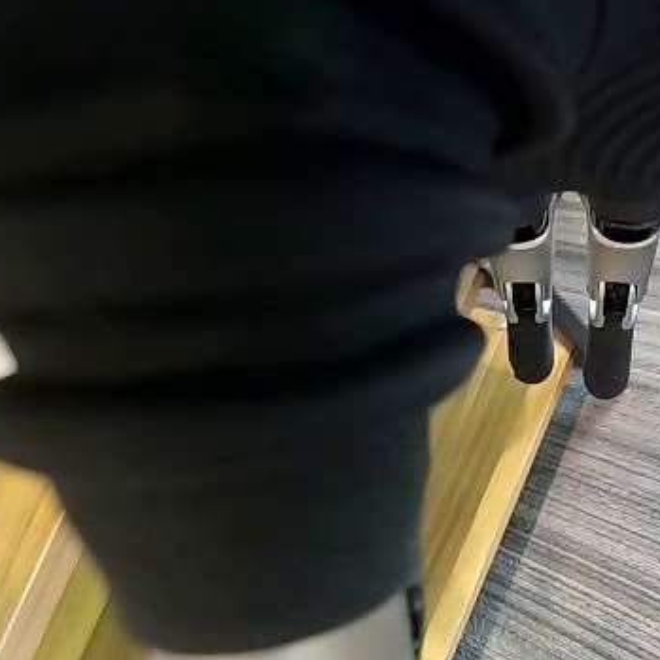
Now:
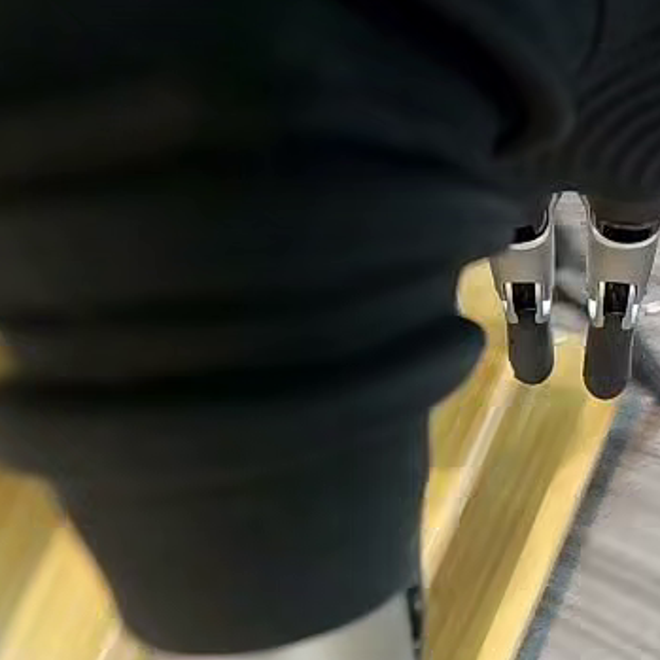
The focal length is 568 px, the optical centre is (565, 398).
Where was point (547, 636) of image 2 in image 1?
[494, 619]
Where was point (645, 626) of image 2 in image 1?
[590, 606]
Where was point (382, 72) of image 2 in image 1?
on the gripper
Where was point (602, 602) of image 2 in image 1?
[546, 583]
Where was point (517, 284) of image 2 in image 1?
on the gripper
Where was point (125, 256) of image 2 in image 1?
on the gripper
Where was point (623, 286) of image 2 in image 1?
on the gripper
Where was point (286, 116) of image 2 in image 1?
on the gripper
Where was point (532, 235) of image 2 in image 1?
on the gripper
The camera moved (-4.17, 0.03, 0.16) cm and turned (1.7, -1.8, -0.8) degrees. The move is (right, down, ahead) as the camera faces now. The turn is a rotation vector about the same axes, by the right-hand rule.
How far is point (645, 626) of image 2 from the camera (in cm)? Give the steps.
Match in image 1: (590, 606)
Lens distortion: small
With the camera's turn undone = (590, 606) rotated by (-1.7, 1.8, 0.8) degrees = (605, 626)
Parallax in x = 605 - 645 = -40 px
Pixels from centre = 605 - 565 = 40 px
Depth = (focal length * move right - pixels from centre * move ahead) / parallax = (568 * (-4.17) - 40 * 0.16) / (-40) = (-2368.56 - 6.4) / (-40) = -2374.96 / (-40) = 59.4 cm
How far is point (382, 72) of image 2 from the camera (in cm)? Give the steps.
Match in image 1: it moves with the camera, so can't triangulate
Depth by eye: about 4.1 cm
